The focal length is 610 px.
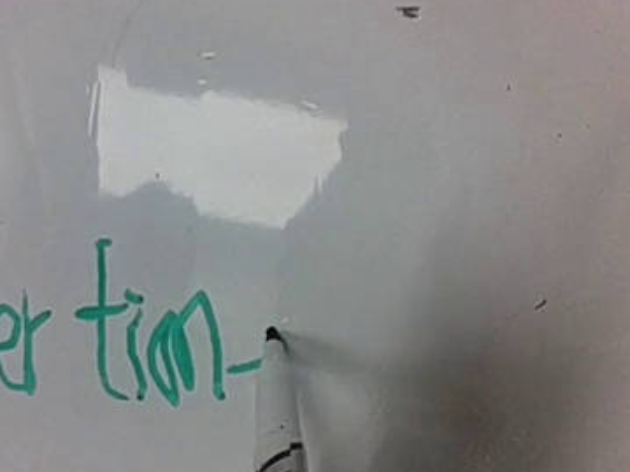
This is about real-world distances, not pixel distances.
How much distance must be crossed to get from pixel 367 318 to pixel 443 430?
0.033m

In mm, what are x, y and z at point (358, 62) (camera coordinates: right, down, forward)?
(9, -34, 117)

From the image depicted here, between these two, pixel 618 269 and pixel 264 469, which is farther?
pixel 618 269

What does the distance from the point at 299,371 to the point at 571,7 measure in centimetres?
9.8

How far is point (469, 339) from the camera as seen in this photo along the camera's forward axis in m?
0.128

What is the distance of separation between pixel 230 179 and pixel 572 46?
7.6 centimetres

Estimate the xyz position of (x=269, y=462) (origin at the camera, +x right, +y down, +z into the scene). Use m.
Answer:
(-0.008, 0.039, 0.100)

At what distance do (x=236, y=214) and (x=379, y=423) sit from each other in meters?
0.058

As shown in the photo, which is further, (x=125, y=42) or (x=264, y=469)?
(x=125, y=42)

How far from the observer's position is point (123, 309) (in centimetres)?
13.8

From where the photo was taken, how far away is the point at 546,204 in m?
0.118

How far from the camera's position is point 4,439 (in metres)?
0.156

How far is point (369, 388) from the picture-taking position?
134 mm

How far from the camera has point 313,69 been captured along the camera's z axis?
4.66 inches

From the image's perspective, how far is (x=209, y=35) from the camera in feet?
0.391

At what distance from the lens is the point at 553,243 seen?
0.394 feet

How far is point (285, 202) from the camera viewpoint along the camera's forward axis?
12.6cm

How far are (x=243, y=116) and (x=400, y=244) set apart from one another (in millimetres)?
42

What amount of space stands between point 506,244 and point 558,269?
0.013 meters

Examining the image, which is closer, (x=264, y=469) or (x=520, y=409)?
(x=264, y=469)

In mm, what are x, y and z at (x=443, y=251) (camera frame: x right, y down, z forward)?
(27, 3, 124)
